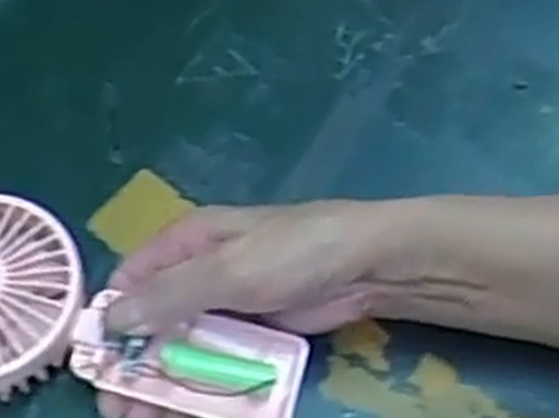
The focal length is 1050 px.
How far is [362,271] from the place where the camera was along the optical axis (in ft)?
1.43

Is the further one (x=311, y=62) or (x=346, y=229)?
(x=311, y=62)

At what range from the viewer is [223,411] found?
0.44m

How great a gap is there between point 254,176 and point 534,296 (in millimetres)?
153

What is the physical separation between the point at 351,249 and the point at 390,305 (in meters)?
0.04

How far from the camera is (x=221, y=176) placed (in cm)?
53.3

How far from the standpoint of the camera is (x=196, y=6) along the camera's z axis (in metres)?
0.59

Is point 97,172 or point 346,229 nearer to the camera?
point 346,229

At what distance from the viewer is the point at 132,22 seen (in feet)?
1.89

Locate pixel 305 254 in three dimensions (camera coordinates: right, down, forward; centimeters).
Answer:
(1.0, 1.8, 42.3)

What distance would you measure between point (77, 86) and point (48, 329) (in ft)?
0.54

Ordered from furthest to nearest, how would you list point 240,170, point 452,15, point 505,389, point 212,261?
point 452,15
point 240,170
point 505,389
point 212,261

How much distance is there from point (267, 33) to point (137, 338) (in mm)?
220

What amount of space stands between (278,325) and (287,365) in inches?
0.69

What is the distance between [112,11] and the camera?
1.883 ft

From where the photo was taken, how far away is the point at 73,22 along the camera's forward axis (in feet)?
1.85

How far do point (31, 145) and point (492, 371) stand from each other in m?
0.25

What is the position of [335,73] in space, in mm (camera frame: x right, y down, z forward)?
(30, -74, 577)

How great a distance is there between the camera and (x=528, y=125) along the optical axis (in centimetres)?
57.1

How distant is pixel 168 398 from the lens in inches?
17.28

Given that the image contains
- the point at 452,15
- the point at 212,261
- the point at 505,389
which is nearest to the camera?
the point at 212,261

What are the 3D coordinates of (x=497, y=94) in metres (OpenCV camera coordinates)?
(0.118, -0.063, 0.579)
